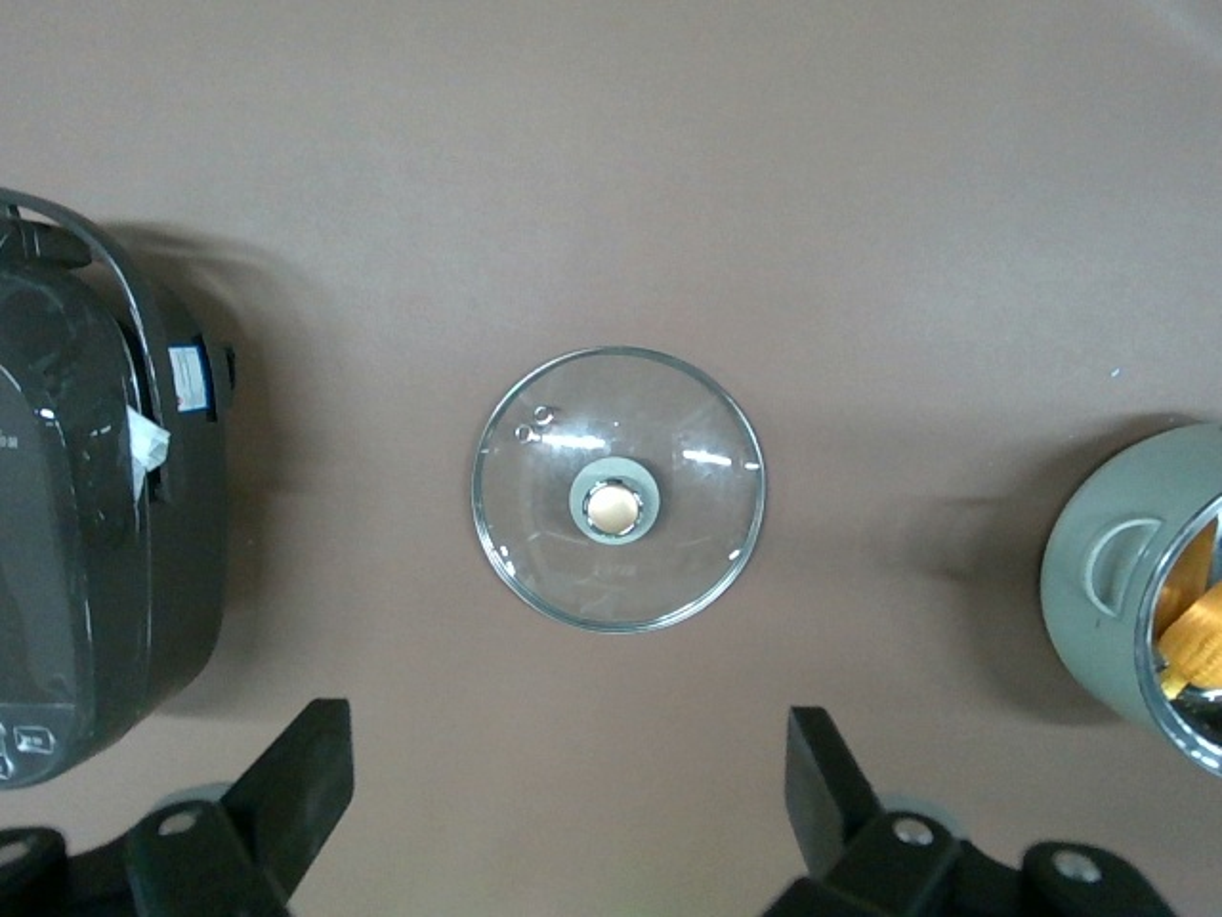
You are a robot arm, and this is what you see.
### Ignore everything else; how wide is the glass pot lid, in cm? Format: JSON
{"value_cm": 24.2}

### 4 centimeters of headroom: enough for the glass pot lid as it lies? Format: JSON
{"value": false}

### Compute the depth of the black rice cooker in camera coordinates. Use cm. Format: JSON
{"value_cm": 44.6}

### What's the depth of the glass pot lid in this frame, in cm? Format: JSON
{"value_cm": 55.5}

